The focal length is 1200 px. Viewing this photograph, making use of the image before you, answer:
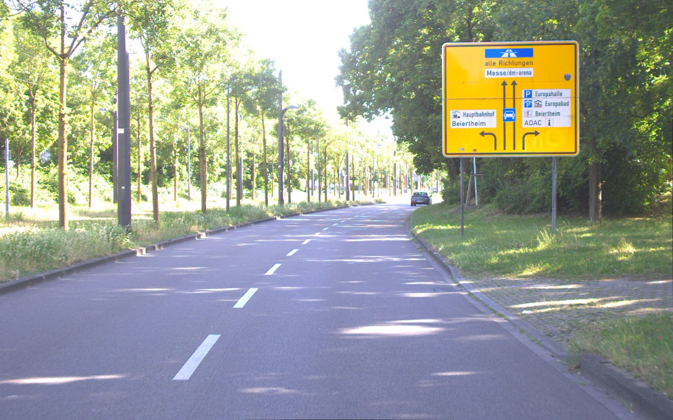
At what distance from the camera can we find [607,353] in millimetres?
10331

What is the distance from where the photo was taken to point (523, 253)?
23.0 metres

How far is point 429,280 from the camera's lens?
2050 cm

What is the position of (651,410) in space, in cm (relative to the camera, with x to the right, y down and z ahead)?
(214, 137, 810)

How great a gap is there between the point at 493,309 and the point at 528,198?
84.9 ft

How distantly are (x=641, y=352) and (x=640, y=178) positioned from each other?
99.5 ft

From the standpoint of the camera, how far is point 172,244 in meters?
30.2

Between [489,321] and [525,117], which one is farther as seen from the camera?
[525,117]

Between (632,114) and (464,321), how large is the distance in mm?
26239

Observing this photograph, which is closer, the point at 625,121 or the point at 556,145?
the point at 556,145

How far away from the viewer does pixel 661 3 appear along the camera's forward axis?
23610 millimetres

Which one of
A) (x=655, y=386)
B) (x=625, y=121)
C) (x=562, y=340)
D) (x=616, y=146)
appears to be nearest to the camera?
(x=655, y=386)

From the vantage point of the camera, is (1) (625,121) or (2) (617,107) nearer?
(1) (625,121)

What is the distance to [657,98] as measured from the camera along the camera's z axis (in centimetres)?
3743

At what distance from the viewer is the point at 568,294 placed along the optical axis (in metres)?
17.3

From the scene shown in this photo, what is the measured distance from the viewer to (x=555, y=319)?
46.6 ft

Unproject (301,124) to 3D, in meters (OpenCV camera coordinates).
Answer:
(-2.09, -5.16, 76.70)

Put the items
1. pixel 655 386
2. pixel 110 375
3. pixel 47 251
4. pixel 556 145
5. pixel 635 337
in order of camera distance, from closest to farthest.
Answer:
1. pixel 655 386
2. pixel 110 375
3. pixel 635 337
4. pixel 47 251
5. pixel 556 145

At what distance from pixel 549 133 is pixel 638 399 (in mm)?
23178

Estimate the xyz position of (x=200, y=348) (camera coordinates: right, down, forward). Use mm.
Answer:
(-1285, 1365, 11569)

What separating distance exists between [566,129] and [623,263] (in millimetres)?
10508

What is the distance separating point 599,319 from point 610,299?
235cm

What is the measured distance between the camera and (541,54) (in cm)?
3108
